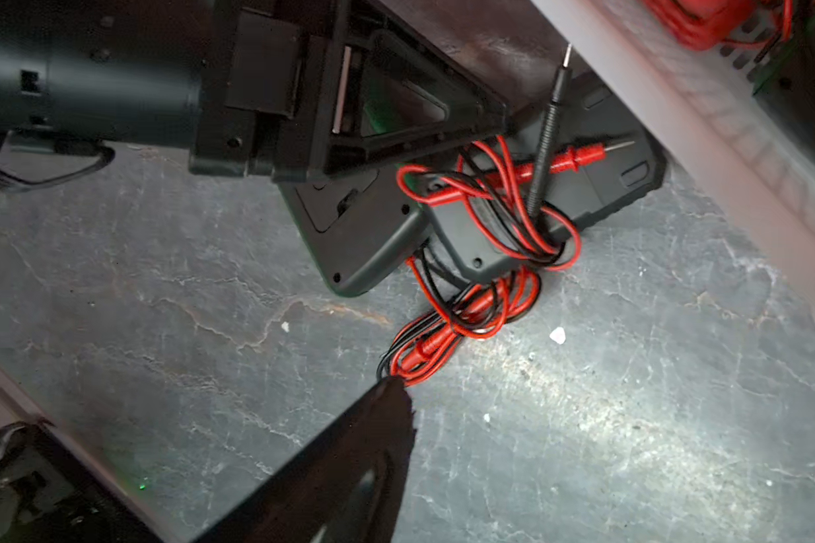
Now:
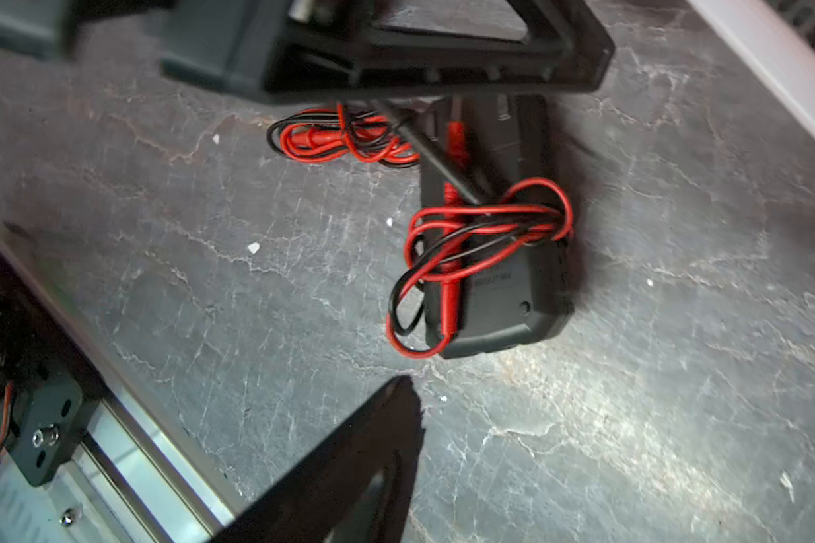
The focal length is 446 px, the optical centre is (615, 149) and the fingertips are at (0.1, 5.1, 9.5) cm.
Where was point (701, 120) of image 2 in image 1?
[805, 317]
